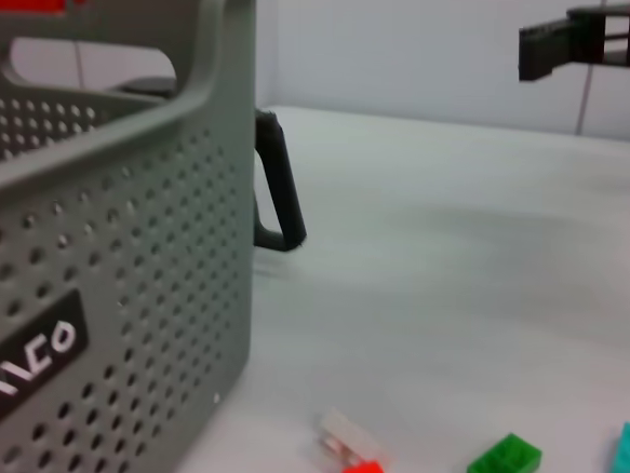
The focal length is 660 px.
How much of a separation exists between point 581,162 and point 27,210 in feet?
2.02

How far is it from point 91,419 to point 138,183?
0.249 feet

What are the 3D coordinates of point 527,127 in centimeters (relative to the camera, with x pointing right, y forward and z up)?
(25.4, 79.5, 13.0)

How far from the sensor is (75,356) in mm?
194

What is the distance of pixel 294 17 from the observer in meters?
0.85

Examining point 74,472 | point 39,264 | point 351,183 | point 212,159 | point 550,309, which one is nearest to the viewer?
point 39,264

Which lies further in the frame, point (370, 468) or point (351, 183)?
point (351, 183)

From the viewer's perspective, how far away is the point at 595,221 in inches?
21.06

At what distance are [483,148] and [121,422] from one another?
22.70 inches

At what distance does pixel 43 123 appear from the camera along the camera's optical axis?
37.2 cm

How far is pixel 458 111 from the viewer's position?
32.21 inches

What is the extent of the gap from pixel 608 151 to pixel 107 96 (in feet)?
1.82

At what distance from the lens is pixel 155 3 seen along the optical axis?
1.050 feet

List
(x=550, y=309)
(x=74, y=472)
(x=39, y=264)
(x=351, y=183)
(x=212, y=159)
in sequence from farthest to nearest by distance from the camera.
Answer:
1. (x=351, y=183)
2. (x=550, y=309)
3. (x=212, y=159)
4. (x=74, y=472)
5. (x=39, y=264)

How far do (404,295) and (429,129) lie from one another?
41.1 cm

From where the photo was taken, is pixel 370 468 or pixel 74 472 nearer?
pixel 74 472

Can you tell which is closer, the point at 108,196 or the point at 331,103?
the point at 108,196

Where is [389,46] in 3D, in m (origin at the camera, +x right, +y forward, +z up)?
(0.092, 0.818, 0.235)

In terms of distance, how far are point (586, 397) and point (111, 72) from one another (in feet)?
1.50

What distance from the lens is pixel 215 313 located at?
28.0cm

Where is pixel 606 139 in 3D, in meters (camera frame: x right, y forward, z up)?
(0.328, 0.750, 0.109)

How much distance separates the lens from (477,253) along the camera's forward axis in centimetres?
48.0

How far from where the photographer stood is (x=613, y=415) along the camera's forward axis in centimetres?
32.0
